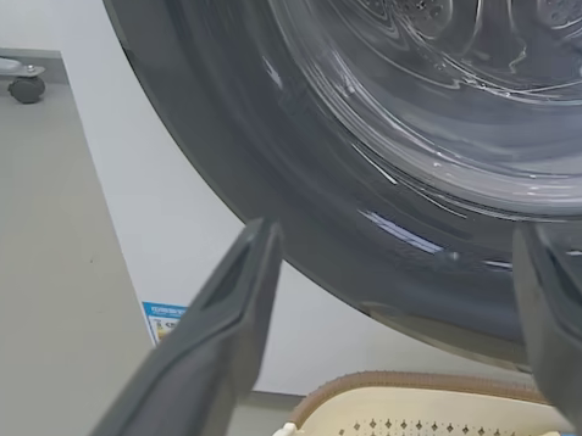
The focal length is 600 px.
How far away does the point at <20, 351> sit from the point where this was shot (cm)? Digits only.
70.0

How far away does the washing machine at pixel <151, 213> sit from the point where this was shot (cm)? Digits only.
47.4

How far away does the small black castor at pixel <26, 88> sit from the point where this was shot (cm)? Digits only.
114.7

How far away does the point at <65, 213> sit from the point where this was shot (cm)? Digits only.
88.6

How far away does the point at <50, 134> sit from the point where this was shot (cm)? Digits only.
106.1

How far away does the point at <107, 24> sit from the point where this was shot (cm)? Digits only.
38.2

